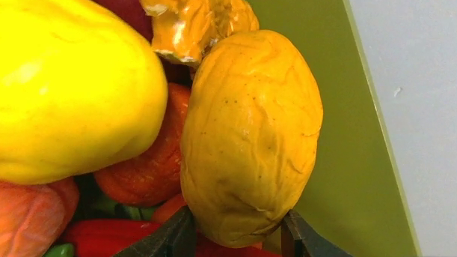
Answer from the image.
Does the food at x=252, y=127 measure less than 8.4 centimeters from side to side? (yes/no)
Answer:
yes
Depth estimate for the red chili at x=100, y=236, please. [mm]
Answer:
148
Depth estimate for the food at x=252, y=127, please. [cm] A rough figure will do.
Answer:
11
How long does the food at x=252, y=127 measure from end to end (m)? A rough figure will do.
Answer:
0.09
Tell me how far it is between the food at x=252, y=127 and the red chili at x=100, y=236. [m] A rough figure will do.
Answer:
0.09
